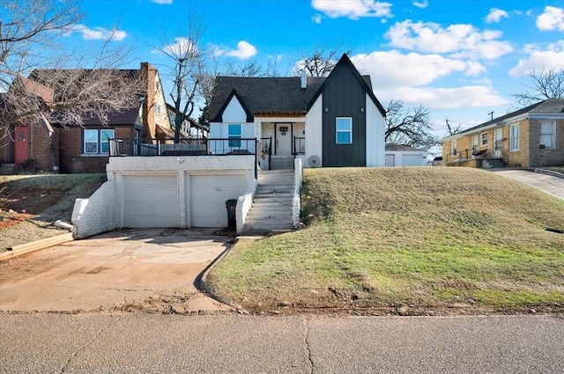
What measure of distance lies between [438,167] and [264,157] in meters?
8.91

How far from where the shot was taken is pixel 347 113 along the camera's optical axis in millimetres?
20766

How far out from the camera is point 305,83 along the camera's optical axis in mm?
24109

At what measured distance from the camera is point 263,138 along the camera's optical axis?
2114 centimetres

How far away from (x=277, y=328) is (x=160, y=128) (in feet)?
83.3

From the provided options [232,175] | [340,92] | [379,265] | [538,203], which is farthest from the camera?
[340,92]

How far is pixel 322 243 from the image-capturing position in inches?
360

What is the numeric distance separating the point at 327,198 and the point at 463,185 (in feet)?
16.6

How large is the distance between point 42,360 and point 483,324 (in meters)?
5.06

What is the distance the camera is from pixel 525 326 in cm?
457

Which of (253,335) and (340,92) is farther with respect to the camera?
(340,92)

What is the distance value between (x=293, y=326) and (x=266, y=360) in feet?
3.16

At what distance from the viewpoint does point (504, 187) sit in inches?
526

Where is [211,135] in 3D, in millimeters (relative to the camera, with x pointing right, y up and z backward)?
(-4142, 3022, -22125)

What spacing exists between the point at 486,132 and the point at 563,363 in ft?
93.3

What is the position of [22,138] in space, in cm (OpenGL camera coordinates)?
(-1585, 296, -2286)

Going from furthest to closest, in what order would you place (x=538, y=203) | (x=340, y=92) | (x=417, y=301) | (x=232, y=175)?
(x=340, y=92)
(x=232, y=175)
(x=538, y=203)
(x=417, y=301)

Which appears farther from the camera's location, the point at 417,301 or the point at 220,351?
the point at 417,301

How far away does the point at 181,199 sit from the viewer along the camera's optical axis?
1565 cm

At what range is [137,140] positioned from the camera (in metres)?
18.7

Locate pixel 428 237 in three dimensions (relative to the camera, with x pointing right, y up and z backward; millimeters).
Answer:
(3648, -1249, -9305)

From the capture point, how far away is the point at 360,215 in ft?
37.2
